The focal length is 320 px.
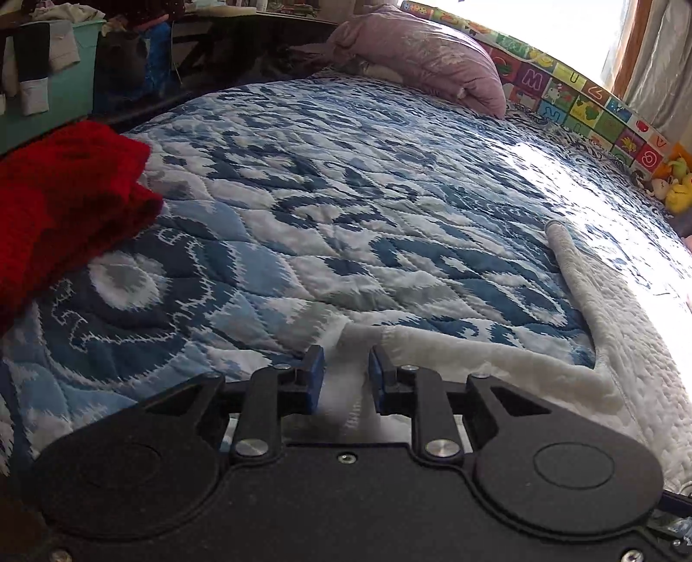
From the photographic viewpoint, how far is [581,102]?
1170 mm

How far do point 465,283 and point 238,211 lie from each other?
0.191m

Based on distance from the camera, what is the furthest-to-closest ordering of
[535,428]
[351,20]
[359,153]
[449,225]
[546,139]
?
[546,139] > [351,20] > [359,153] > [449,225] > [535,428]

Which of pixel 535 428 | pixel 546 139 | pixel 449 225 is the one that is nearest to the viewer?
pixel 535 428

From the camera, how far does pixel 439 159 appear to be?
0.465 meters

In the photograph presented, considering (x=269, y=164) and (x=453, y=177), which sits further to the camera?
(x=453, y=177)

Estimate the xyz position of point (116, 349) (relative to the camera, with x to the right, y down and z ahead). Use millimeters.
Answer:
(-125, 38, 139)

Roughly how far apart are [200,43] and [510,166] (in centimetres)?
108.2

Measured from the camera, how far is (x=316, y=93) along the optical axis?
2.168 feet

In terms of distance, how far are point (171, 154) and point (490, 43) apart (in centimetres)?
164.6

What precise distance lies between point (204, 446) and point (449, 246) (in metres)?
0.261

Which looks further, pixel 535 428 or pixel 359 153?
pixel 359 153

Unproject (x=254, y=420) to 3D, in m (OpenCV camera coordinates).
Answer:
(-0.022, 0.034, 0.070)

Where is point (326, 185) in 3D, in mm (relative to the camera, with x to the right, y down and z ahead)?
(-21, -93, 311)

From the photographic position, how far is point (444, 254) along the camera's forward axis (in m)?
0.267

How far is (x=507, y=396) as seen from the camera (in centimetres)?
7.9

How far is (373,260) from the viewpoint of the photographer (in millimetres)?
241

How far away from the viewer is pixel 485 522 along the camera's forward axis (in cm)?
4.0

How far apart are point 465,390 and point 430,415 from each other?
2.5 centimetres

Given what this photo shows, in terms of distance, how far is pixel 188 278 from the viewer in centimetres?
18.7

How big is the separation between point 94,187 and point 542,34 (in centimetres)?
187.5

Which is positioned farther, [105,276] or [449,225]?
[449,225]

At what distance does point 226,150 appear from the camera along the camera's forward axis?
0.325m
